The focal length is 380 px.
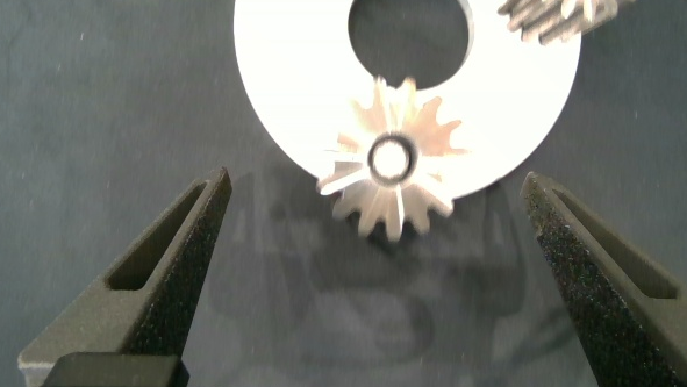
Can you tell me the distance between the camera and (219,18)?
0.507ft

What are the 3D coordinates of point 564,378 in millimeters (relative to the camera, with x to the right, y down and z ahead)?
(101, 84, 170)

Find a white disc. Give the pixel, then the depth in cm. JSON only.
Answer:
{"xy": [278, 88], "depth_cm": 14.9}

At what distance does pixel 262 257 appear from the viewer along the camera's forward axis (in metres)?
0.161

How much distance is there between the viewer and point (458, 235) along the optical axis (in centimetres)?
16.4

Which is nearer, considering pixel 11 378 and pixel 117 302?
pixel 117 302

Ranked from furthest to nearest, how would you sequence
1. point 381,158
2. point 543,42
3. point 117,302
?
point 543,42, point 381,158, point 117,302

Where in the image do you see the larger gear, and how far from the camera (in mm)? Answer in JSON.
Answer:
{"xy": [389, 158], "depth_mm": 111}

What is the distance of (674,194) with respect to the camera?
6.56 inches

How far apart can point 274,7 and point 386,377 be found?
16.2cm

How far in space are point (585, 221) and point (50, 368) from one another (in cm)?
12.2

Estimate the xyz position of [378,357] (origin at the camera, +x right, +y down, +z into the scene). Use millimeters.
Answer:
(15, 72, 166)

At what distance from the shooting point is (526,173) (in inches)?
6.44

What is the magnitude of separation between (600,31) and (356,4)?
10.7 cm

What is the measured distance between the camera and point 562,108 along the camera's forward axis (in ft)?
0.532

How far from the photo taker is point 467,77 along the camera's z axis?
154mm

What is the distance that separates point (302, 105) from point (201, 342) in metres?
0.109

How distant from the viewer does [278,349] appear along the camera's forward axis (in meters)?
0.164

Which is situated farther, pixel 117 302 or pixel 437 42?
pixel 437 42
